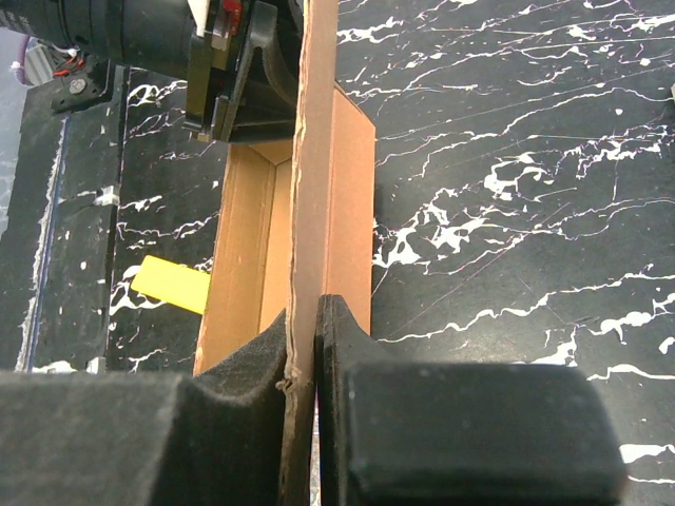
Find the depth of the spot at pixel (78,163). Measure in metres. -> 0.410
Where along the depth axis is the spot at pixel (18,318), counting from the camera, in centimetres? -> 35.3
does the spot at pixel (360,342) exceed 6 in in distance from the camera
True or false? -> False.
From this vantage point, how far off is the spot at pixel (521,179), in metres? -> 0.293
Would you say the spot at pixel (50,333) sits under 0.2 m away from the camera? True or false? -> False.
